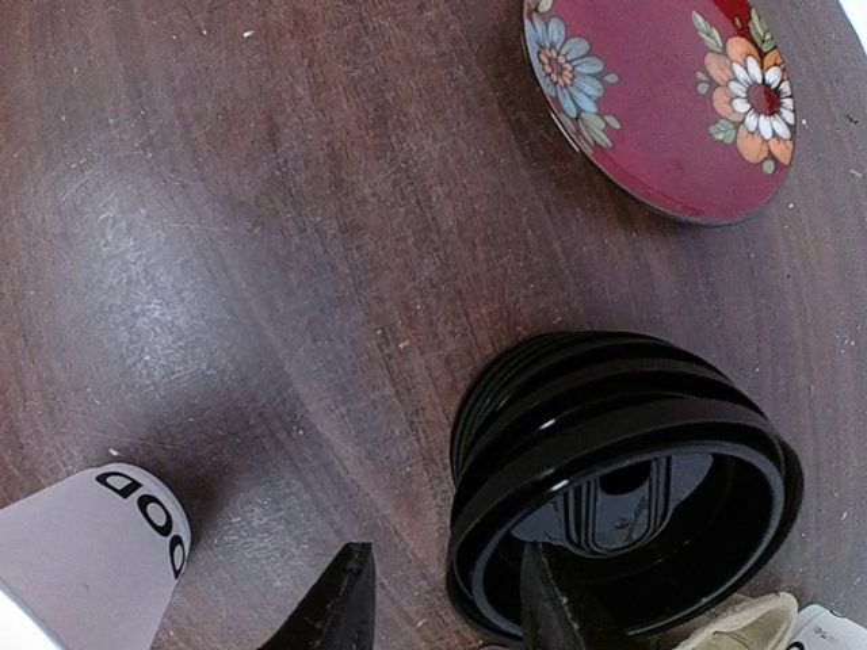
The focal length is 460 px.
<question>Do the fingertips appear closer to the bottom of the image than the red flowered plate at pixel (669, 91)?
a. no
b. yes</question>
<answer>b</answer>
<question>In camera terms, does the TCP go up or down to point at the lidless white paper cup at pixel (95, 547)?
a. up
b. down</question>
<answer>b</answer>
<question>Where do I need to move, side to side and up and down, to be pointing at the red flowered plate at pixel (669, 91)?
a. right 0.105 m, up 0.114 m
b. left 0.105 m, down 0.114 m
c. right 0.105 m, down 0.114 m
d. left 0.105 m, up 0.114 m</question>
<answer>a</answer>
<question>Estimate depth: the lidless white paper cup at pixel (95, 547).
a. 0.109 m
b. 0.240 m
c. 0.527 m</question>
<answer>a</answer>
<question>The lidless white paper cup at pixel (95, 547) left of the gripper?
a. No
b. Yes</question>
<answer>b</answer>
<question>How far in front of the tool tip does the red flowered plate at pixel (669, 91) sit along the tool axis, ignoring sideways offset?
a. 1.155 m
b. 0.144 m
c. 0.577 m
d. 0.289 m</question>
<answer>b</answer>
